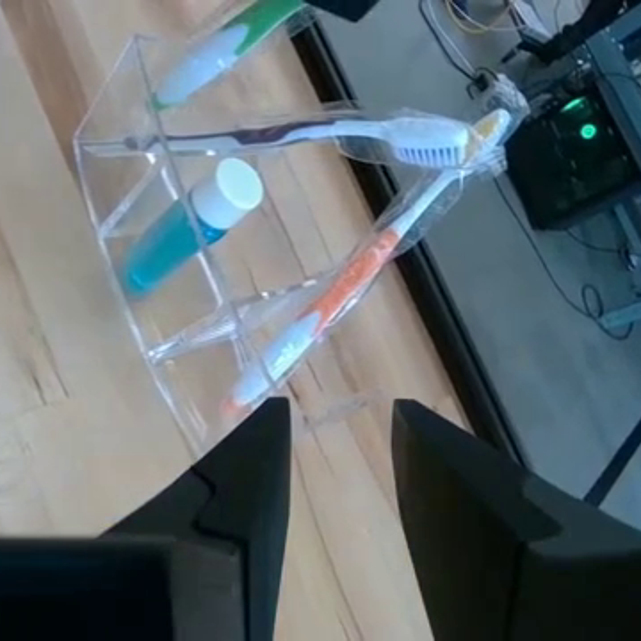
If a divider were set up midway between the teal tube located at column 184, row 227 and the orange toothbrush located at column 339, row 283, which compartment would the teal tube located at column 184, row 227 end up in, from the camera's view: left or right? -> left
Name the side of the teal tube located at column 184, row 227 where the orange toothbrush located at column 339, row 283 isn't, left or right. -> left
